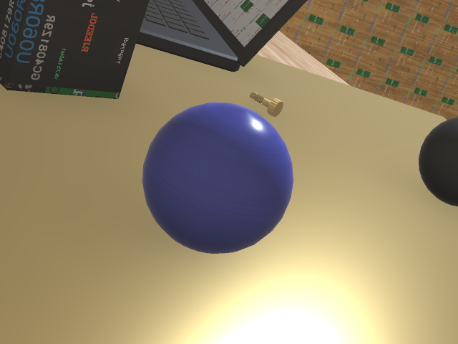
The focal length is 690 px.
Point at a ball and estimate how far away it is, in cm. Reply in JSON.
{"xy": [217, 178], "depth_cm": 23.1}
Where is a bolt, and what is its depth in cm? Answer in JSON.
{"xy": [271, 106], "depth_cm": 46.9}
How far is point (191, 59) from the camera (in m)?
0.537
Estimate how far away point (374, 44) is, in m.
3.774
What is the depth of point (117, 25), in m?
0.365
